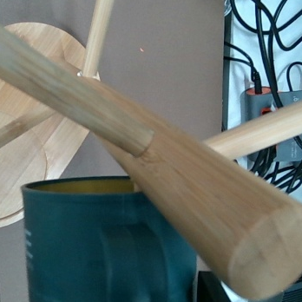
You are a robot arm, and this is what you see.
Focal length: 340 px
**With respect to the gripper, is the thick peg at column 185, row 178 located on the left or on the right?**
Pretty sure it's right.

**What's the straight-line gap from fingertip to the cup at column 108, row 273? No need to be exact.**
It measures 6 centimetres.

